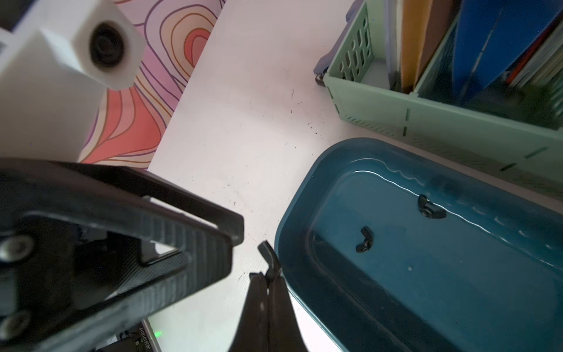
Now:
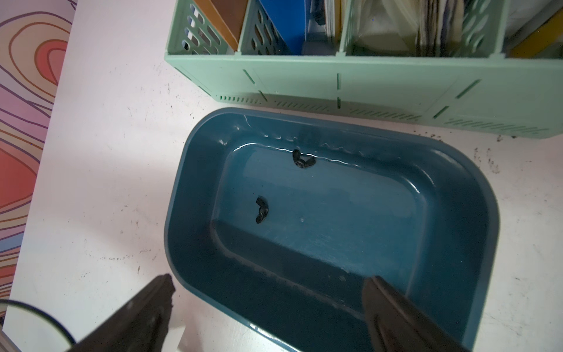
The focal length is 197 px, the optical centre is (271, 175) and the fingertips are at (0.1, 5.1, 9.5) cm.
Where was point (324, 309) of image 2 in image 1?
out of view
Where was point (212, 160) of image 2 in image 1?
[329, 176]
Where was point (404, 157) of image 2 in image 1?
out of view
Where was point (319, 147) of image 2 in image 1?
[456, 203]
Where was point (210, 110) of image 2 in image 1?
[333, 127]
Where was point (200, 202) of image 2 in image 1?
[308, 212]
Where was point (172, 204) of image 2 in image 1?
[290, 209]
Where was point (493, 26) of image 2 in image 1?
out of view
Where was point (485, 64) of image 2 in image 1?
out of view
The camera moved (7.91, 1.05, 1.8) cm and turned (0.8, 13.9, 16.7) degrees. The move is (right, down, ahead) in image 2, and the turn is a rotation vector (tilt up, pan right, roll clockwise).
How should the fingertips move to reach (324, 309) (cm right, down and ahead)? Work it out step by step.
In image 1: out of view, so can't triangulate
Depth by eye ≈ 19.1 cm
Right of the camera ≈ 5.1 cm
Down from the camera ≈ 12.1 cm
Offset = (right, down, depth) - fingertips = (5.1, 12.1, 19.1) - (0.1, 5.1, 9.5) = (5.0, 7.0, 9.6) cm
Would closing now pinch that exact spot? no
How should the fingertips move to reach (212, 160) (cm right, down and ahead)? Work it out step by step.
In image 1: (329, 176)
Lens distortion: small
With the camera's turn undone = (329, 176) rotated by (-0.8, -13.9, -16.7) degrees = (279, 169)
Disparity in x = 279 - 212 = 67 px
Pixels from centre = 279 - 271 = 8 px
Depth = (focal length * move right - pixels from centre * move ahead) / disparity = (197 * 7.91 - 8 * 1.8) / 67 = (1558.27 - 14.4) / 67 = 1543.87 / 67 = 23.0 cm
Right of the camera = (x - centre x) * depth / focal length = (212 - 271) * 23.0 / 197 = -6.9 cm
Down from the camera = (y - centre y) * depth / focal length = (160 - 175) * 23.0 / 197 = -1.8 cm
Offset = (right, down, depth) - fingertips = (-6.9, -1.8, 23.0) - (0.1, 5.1, 9.5) = (-7.0, -6.9, 13.5) cm
Would closing now pinch that exact spot? no
